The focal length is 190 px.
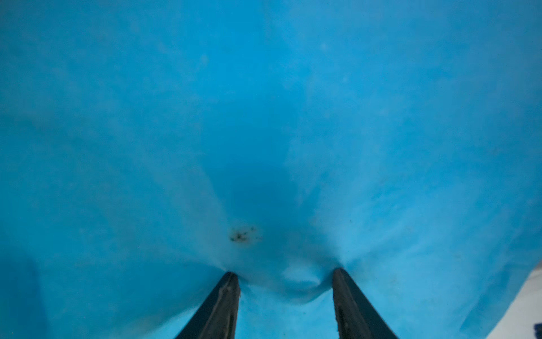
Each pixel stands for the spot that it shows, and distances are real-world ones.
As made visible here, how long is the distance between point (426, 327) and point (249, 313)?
10.0 cm

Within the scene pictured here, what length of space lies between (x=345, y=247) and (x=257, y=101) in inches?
2.66

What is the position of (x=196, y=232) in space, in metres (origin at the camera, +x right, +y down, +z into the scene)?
(-0.032, 0.023, 0.075)

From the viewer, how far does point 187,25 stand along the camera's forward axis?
0.158 ft

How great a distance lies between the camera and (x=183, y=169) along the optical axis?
2.50 inches

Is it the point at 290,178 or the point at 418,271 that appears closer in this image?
the point at 290,178

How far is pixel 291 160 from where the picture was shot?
0.210ft

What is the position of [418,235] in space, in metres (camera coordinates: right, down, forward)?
(0.064, 0.028, 0.085)

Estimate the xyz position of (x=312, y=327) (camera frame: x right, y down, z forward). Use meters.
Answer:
(0.019, 0.080, 0.102)

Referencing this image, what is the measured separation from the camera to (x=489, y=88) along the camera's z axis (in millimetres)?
61

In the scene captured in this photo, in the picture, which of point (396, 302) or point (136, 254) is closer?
point (136, 254)

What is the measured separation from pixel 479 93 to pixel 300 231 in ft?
0.245

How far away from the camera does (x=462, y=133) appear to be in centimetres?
6.6

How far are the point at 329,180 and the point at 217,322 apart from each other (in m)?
0.061

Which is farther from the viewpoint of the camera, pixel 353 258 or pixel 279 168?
pixel 353 258

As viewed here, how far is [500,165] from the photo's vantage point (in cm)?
7.1

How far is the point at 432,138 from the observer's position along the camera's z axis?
67 mm

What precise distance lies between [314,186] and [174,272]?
2.70 inches

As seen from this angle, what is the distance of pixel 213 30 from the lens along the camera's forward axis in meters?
0.049

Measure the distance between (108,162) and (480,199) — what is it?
139mm

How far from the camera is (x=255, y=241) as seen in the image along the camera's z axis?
3.12 inches
